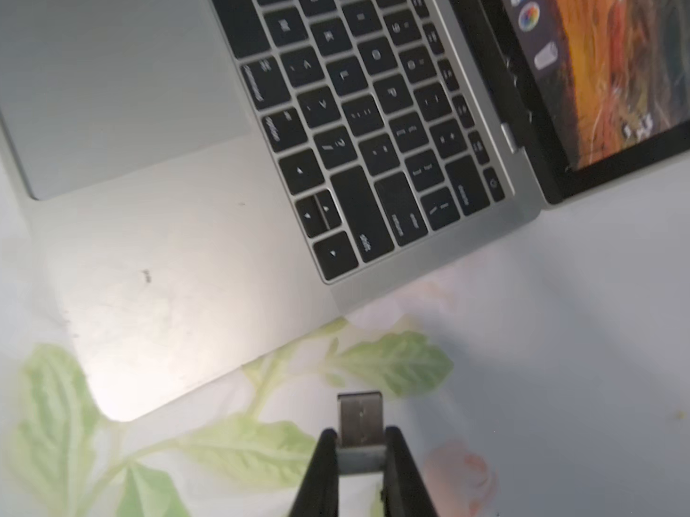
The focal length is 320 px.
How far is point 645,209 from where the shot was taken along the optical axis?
0.194 m

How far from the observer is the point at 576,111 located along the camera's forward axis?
0.148 metres

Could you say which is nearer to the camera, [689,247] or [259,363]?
[259,363]

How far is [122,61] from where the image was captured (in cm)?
14.1

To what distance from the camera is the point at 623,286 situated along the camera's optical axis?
184mm

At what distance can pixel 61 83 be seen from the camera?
5.44 inches

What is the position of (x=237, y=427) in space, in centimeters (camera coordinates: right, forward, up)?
(-4.6, 13.6, -6.8)

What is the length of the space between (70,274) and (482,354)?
0.190 m

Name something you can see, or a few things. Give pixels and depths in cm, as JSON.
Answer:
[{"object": "receiver", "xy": [359, 417], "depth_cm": 9.0}]

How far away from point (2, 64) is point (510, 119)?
23.5 centimetres

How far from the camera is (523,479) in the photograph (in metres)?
0.159

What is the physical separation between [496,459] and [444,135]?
0.510ft

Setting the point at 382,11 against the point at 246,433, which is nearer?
the point at 246,433

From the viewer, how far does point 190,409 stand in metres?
0.134

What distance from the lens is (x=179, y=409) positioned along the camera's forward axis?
13.3 cm

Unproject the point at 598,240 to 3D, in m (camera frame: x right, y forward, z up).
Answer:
(0.150, 0.183, 0.010)

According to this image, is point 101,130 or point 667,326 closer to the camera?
point 101,130
